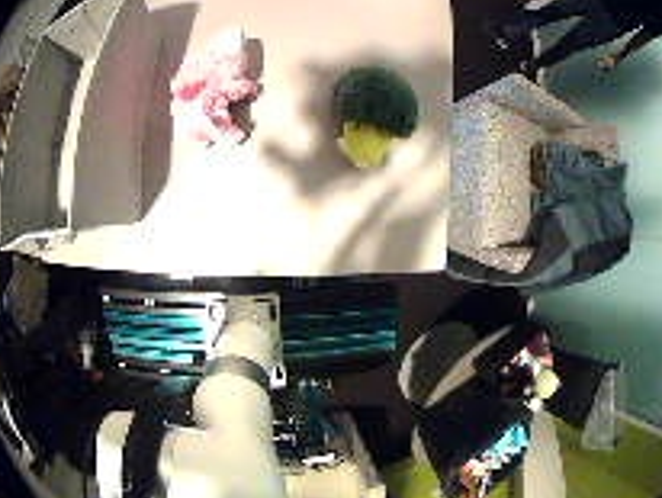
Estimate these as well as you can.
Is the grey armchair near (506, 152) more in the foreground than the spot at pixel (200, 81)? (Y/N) N.
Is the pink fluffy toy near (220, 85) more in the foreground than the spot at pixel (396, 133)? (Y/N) Y.
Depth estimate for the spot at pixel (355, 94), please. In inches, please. 11.7
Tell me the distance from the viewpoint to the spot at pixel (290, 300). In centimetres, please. 43.5
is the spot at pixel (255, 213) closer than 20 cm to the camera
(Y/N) N.
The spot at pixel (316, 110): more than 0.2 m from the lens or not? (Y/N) Y.
